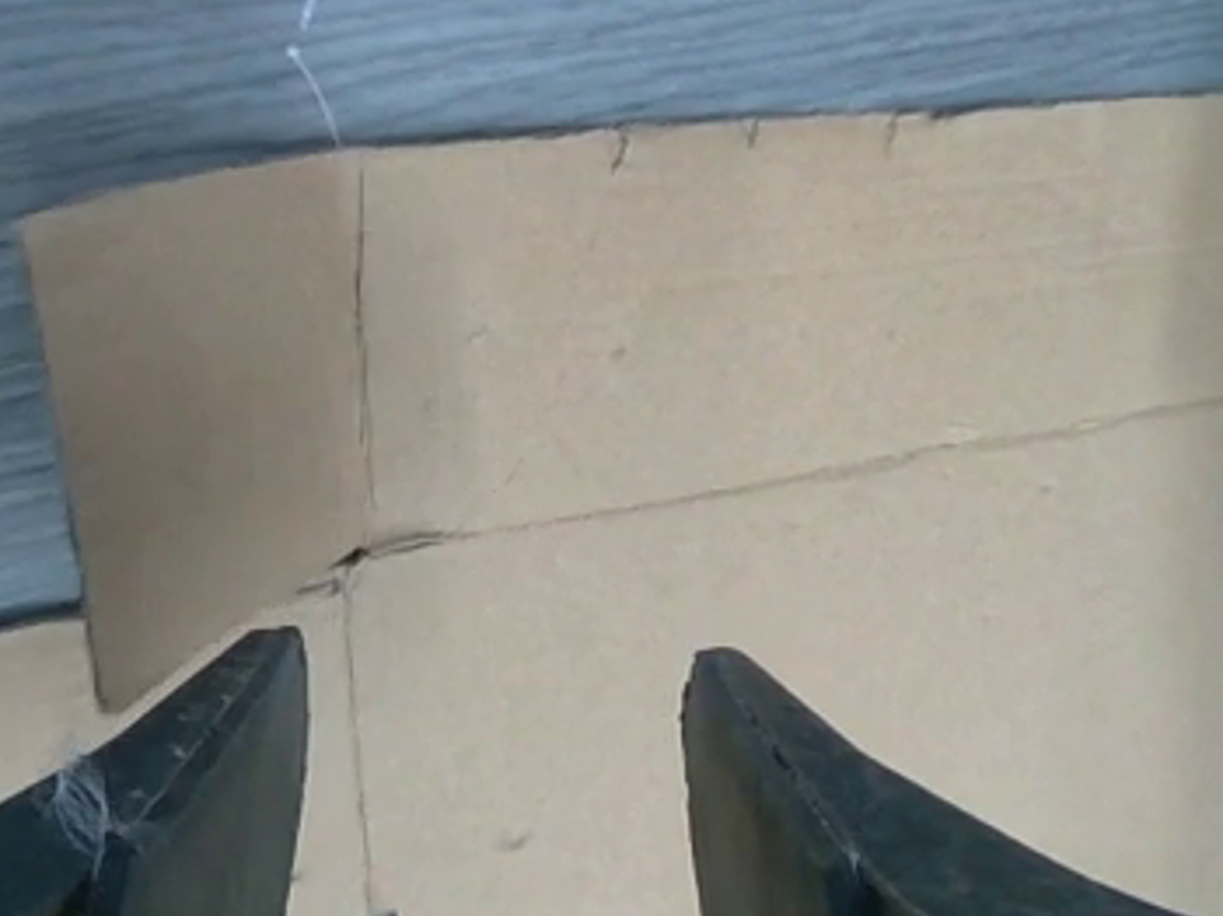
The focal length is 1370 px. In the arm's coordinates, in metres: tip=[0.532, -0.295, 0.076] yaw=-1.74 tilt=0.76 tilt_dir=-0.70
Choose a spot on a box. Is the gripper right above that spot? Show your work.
Box: pixel (1015, 421)
Going straight down, the gripper lands at: (320, 526)
Gap right in the image ~ 0.132 m
Gap up in the image ~ 0.006 m
Image right, in the arm's axes = (cos(yaw), sin(yaw)) = (cos(-1.74), sin(-1.74)) = (-0.168, -0.986)
Image up, in the arm's axes = (-sin(yaw), cos(yaw)) = (0.986, -0.168)
Move = gap right * image right + gap up * image up = 0.132 * (-0.168, -0.986) + 0.006 * (0.986, -0.168) = (-0.016, -0.131) m
New position = tip + move = (0.532, -0.295) + (-0.016, -0.131) = (0.516, -0.426) m
Distance to move = sqrt((-0.016)**2 + (-0.131)**2) = 0.132 m
Lined up (within 0.02 m)? 0.132 >= 0.02, so no
